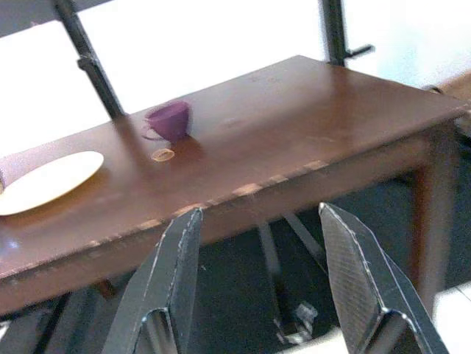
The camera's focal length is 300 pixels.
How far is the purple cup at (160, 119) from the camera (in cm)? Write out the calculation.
Real size ≈ 8.2 cm
Edge pixels: (145, 117), (188, 123)
Size in the image = sqrt((188 - 145)^2 + (123 - 117)^2) = 43 px
Distance = focal length * real size / size in the image = 300 * 8.2 / 43 = 57.2 cm
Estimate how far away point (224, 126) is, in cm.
57.0
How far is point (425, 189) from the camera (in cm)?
44.2
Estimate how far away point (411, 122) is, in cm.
38.8
